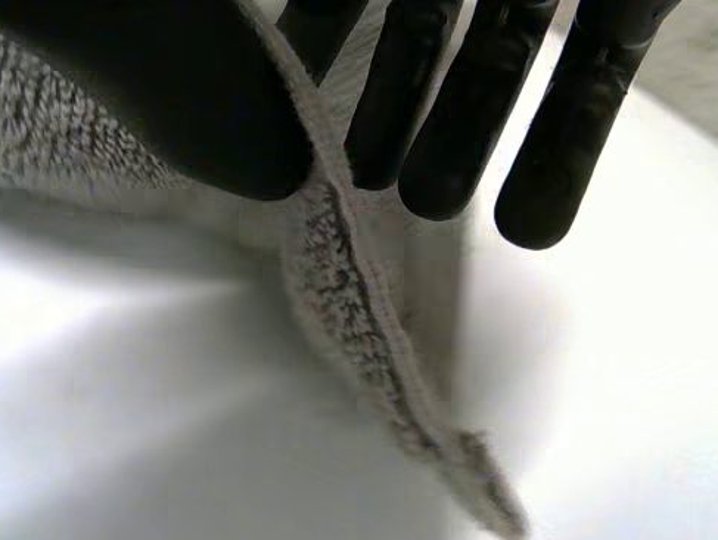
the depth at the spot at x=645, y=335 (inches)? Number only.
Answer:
14.0
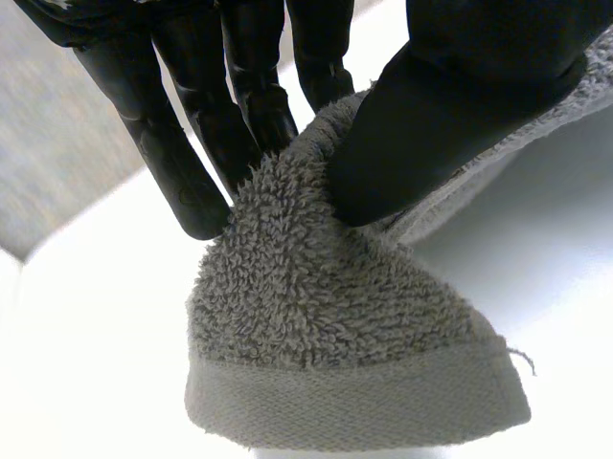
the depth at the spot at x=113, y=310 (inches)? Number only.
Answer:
17.3
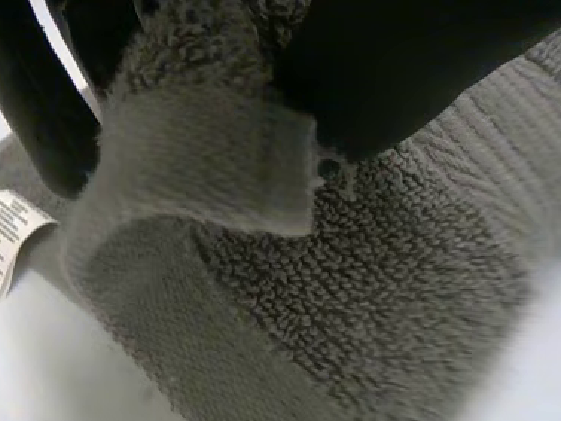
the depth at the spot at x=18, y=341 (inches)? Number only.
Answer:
8.1
